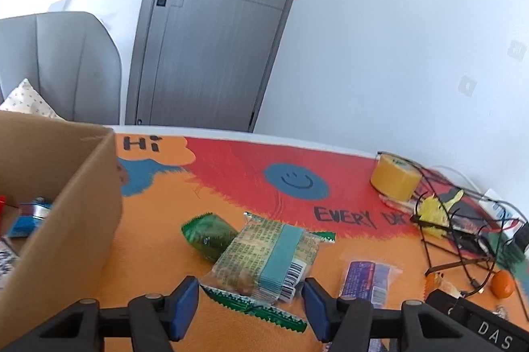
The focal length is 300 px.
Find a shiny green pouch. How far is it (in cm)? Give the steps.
Position in the image: (206, 234)
Edge pixels: (194, 248), (221, 218)
Size in pixels = sqrt((221 - 194)^2 + (248 - 218)^2) = 40 px
Physical size: about 3.3 cm
Distance = focal length * physical size / size in pixels = 300 * 3.3 / 40 = 24.8 cm
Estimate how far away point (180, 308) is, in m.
0.10
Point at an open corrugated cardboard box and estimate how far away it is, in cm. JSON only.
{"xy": [65, 233], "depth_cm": 12.8}
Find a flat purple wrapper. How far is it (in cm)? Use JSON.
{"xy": [368, 281], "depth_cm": 23.5}
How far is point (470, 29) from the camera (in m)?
0.56
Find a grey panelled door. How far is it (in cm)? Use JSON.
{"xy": [210, 36], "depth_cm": 153.7}
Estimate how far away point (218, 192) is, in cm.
33.8
